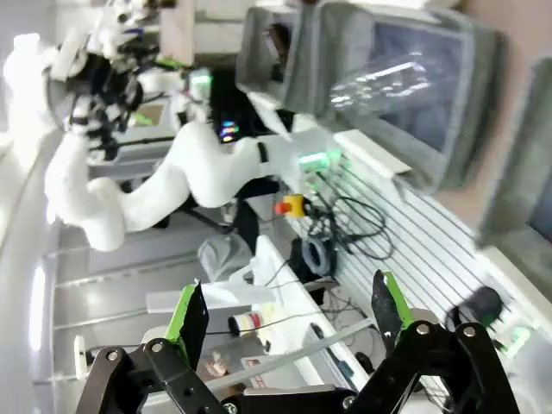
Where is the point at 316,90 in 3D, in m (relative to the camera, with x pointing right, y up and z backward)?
(0.069, 0.207, -0.508)

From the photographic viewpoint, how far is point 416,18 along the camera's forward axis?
0.32m

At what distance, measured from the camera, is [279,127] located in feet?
2.12

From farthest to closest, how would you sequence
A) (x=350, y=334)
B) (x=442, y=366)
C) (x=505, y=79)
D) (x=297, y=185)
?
(x=297, y=185) > (x=350, y=334) > (x=505, y=79) > (x=442, y=366)

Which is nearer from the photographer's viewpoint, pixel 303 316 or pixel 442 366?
pixel 442 366

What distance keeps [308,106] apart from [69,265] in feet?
11.33

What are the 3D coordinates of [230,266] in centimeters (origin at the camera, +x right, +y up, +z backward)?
(-36.5, -44.0, -251.5)

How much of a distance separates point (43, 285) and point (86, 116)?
307.3 cm

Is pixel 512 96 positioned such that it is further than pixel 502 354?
No

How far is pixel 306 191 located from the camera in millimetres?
942

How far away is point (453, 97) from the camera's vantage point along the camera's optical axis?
0.36 metres

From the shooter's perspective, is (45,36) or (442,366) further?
(45,36)

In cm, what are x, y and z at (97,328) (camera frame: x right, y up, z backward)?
(-164.2, -106.7, -245.4)

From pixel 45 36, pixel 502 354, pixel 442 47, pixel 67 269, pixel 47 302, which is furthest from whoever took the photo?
pixel 45 36

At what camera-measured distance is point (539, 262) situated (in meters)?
0.27

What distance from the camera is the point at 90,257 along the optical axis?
3143 millimetres

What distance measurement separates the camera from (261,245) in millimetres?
1170

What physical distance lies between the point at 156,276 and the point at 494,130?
3370mm

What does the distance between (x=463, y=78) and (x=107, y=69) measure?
0.47 metres

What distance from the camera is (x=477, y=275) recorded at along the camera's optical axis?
51.9 cm

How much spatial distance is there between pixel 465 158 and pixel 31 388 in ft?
8.82

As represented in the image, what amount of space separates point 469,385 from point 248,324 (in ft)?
3.81

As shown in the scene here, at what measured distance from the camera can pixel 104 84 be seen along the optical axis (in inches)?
15.57
